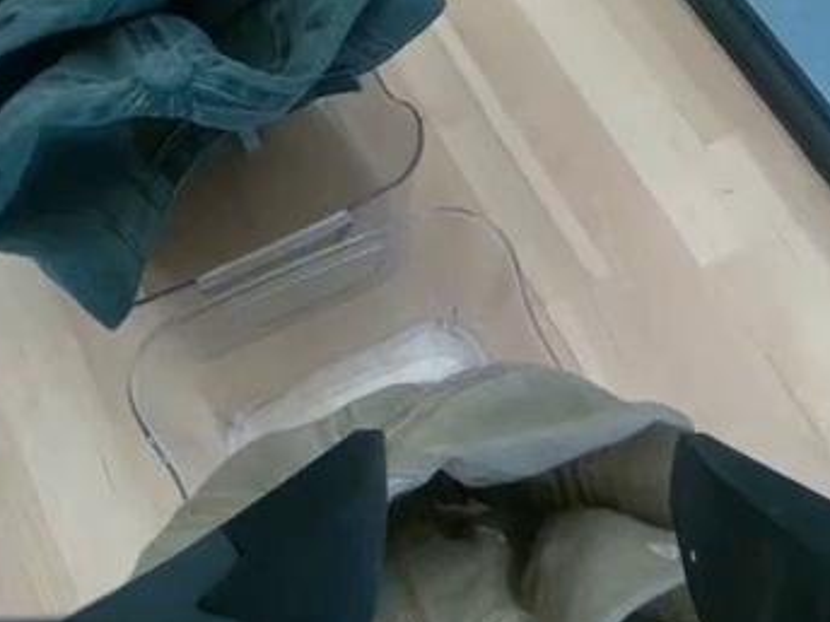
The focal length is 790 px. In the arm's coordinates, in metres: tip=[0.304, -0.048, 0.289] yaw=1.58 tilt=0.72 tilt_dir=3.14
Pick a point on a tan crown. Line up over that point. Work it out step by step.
Tan crown: at (512, 534)
Where the gripper would land: (499, 569)
Gap right in the image ≈ 0.005 m
Gap up in the image ≈ 0.012 m
Image right, in the arm's axes = (cos(yaw), sin(yaw)) = (cos(1.58), sin(1.58)) = (-0.009, 1.000)
Image up, in the arm's axes = (-sin(yaw), cos(yaw)) = (-1.000, -0.009)
Move = gap right × image right + gap up × image up = 0.005 × (-0.009, 1.000) + 0.012 × (-1.000, -0.009) = (-0.012, 0.005) m
Target = tip + move = (0.304, -0.048) + (-0.012, 0.005) = (0.292, -0.043) m
Length of the move = √((-0.012)² + 0.005²) = 0.013 m
Lined up already (within 0.02 m)? 0.013 < 0.02, so yes
